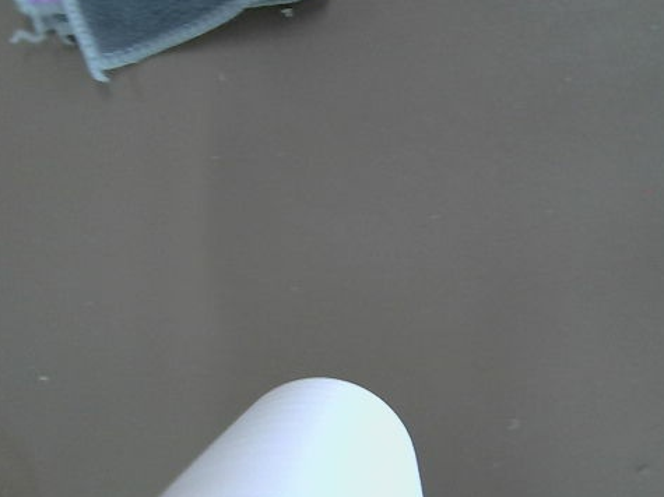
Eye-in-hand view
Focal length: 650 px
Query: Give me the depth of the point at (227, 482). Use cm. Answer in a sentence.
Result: Seen from the camera, the point at (227, 482) lies at a depth of 13.3cm.
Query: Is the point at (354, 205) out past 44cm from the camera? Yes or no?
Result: No.
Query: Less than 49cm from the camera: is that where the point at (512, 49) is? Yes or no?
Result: Yes.
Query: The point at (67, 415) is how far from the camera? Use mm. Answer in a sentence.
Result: In camera coordinates, the point at (67, 415) has a depth of 285mm.
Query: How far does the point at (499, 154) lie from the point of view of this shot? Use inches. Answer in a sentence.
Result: The point at (499, 154) is at a depth of 9.4in.
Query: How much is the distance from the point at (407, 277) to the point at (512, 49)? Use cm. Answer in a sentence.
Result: Between the point at (407, 277) and the point at (512, 49), the distance is 9.5cm.
